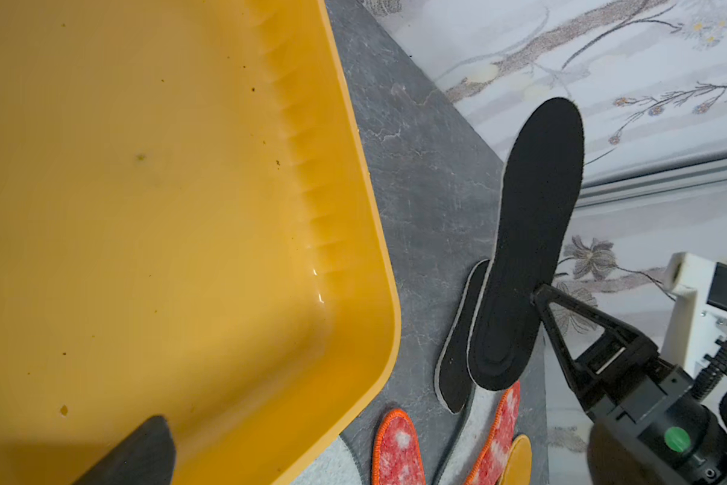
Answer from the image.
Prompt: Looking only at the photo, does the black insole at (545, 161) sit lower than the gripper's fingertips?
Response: No.

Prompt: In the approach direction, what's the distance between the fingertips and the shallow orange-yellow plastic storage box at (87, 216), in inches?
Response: Approximately 5.2 inches.

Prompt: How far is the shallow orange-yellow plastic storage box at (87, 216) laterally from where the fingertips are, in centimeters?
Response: 16.1 centimeters to the left.

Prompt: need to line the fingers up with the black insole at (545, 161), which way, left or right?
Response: Right.

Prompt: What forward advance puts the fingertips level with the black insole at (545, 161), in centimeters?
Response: Approximately 24.3 centimeters.

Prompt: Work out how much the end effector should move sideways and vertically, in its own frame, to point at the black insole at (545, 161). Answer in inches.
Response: 5.1 inches to the right, then 1.0 inches down.

